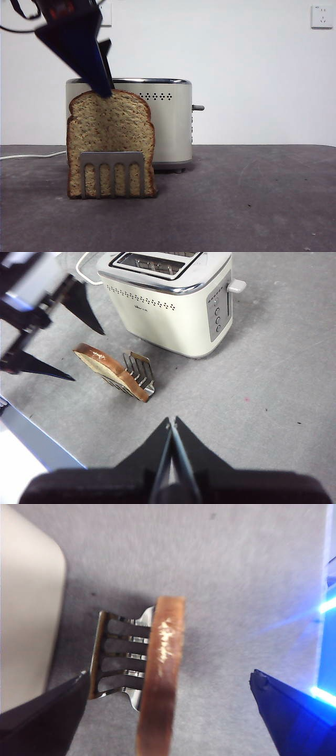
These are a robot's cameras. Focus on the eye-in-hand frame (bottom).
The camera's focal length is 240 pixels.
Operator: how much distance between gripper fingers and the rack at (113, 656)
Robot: About 159 millimeters.
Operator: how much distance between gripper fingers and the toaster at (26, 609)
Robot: About 158 millimeters.
